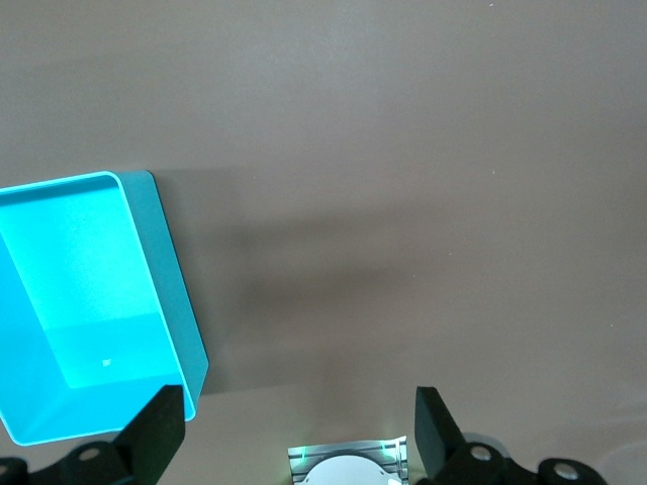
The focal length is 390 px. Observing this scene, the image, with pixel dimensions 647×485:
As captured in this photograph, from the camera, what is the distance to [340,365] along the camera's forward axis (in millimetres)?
595

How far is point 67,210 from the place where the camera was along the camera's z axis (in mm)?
512

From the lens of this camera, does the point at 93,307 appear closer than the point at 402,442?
Yes

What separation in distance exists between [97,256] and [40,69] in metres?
0.236

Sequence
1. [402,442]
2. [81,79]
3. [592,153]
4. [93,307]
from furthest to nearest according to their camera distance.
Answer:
[402,442]
[93,307]
[592,153]
[81,79]

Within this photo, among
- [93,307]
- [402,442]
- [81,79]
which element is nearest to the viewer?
[81,79]

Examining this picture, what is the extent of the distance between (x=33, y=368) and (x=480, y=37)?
28.24 inches

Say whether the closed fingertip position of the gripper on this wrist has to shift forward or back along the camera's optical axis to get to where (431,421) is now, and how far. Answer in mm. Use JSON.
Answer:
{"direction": "back", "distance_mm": 38}

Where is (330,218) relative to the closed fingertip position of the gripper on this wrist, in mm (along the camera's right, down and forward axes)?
(15, -100, 361)

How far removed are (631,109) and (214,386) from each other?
68.8cm

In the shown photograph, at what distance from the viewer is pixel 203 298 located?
1.829 feet

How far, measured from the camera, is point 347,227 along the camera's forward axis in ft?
1.736

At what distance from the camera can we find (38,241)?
52.3 cm

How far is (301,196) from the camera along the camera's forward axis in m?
0.515

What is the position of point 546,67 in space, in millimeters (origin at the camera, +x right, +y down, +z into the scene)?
(267, -219, 472)

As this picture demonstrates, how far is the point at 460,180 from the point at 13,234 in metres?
0.599

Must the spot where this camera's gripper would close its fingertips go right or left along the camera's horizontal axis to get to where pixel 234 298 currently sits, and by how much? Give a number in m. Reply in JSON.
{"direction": "left", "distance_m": 0.122}

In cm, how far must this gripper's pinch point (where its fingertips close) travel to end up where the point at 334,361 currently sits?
44.3

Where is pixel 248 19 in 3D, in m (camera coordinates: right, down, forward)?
(-0.091, -0.264, 0.451)

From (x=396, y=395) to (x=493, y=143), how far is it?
0.398m

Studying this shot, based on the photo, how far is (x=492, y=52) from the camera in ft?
1.528

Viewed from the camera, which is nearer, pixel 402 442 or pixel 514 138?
pixel 514 138

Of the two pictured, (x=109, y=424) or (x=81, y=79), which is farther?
(x=109, y=424)

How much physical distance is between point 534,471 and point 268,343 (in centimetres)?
48.3

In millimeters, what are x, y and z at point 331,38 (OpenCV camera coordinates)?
(5, -245, 458)

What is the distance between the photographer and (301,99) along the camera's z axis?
479 mm

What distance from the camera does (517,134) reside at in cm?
49.5
